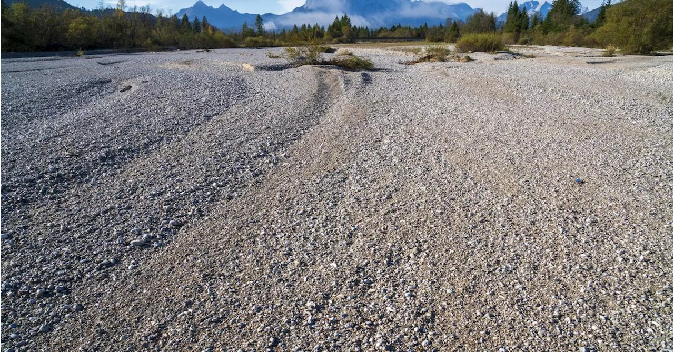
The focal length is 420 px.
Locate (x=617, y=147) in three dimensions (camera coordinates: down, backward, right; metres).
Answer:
(-0.50, -7.26, 4.88)

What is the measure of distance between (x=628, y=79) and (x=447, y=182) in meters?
13.0

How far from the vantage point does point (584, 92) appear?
1234 centimetres

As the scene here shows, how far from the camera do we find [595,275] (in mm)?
3607

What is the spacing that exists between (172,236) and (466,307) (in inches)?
114

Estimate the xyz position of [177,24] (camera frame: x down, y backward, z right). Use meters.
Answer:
(-22.29, -61.44, -23.49)

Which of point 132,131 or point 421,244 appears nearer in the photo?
point 421,244

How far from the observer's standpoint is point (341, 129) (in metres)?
8.62

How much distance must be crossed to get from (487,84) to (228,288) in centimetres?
1294

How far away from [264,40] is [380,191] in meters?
50.7

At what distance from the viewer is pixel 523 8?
70875 millimetres

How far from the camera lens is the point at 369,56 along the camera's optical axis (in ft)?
98.4

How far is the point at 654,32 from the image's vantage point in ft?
81.0

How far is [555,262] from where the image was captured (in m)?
3.81

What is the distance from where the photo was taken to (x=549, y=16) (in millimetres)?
59031

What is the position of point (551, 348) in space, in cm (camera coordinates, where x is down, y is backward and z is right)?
(117, -284, 145)

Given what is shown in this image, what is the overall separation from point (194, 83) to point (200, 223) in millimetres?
10456

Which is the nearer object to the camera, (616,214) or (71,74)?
(616,214)

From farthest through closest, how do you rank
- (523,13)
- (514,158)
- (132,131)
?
(523,13)
(132,131)
(514,158)

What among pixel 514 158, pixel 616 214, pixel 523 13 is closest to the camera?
pixel 616 214

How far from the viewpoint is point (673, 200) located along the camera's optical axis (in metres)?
5.06

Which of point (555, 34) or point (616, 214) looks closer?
point (616, 214)

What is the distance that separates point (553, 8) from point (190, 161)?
2920 inches
